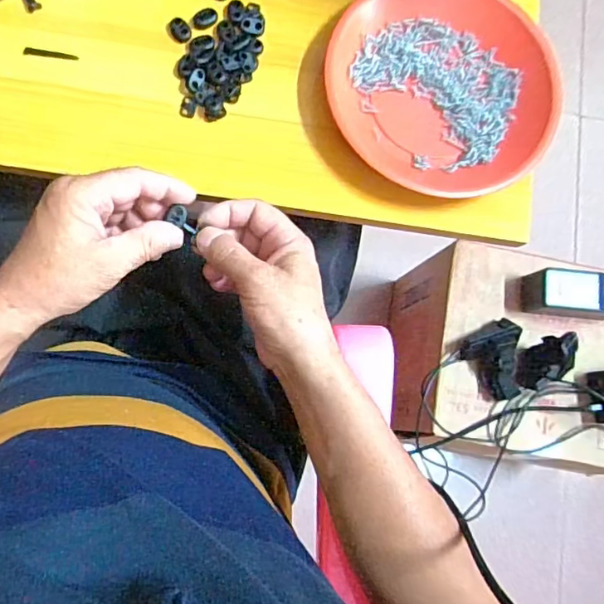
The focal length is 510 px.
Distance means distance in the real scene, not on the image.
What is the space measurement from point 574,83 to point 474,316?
0.71 m

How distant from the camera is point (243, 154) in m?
0.45

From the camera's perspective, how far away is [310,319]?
34.5 centimetres

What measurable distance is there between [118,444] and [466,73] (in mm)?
423

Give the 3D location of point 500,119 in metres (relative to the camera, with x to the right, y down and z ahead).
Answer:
(0.164, -0.152, 0.480)

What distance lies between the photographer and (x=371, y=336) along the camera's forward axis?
445 mm

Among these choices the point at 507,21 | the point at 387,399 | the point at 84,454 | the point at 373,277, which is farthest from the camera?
the point at 373,277

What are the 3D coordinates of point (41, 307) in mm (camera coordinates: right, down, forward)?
(-167, 4, 307)

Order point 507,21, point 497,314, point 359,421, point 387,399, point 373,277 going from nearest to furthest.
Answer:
1. point 359,421
2. point 387,399
3. point 507,21
4. point 497,314
5. point 373,277

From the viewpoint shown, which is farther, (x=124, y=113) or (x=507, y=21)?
(x=507, y=21)

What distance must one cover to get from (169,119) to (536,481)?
0.87m

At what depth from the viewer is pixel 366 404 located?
0.36 metres

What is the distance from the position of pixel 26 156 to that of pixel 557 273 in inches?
25.25

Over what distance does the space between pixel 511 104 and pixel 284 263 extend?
267 millimetres

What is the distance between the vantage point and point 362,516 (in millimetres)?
357

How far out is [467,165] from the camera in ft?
1.53

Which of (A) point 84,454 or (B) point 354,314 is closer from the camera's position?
(A) point 84,454

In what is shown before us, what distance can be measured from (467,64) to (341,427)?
343mm

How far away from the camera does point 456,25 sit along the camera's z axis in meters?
0.49

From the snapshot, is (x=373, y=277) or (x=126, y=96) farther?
(x=373, y=277)

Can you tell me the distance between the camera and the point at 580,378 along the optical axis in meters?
0.76

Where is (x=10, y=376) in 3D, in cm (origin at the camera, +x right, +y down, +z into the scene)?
(-22.6, 5.8, 36.7)

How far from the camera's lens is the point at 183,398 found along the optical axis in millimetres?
434
